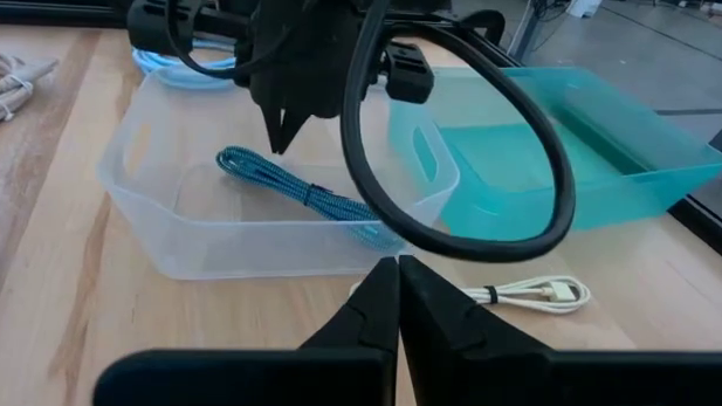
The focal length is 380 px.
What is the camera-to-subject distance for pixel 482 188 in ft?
0.84

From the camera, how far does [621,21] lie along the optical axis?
437.1 cm

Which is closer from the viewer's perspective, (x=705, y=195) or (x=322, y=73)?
(x=322, y=73)

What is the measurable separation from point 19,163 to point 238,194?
0.559 feet

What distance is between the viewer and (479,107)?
0.42 metres

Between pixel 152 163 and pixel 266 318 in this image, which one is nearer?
pixel 266 318

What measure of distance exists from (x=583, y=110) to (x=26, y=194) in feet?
1.77

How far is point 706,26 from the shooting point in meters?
4.65

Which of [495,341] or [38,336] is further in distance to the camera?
[38,336]

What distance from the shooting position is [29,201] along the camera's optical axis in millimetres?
265

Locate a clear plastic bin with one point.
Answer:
[136,169]

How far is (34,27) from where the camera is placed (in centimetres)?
46.0

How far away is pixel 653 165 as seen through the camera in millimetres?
376

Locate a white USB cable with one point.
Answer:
(533,294)

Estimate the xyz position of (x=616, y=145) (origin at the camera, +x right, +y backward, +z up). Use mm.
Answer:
(277, -410, 62)

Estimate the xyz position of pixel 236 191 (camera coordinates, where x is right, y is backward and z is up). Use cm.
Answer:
(-10.0, -30.5, 0.9)

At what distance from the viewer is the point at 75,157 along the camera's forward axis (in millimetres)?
304

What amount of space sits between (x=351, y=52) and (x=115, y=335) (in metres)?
0.20

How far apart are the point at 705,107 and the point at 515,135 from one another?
3533 mm

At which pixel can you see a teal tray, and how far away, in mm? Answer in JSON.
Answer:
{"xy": [603, 169], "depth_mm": 408}
